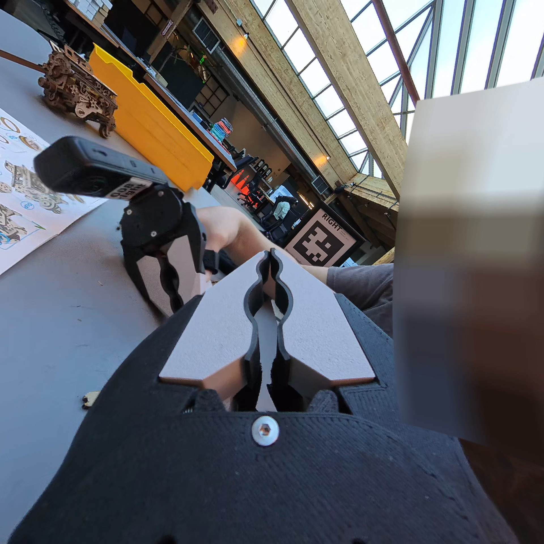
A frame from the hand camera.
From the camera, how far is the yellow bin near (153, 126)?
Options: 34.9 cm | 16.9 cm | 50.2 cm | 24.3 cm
50.2 cm

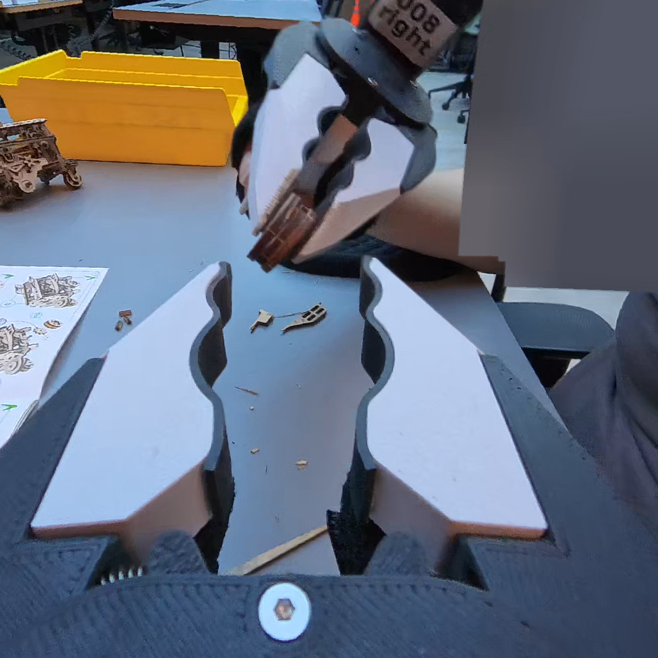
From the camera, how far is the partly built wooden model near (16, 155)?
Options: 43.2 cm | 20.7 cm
43.2 cm

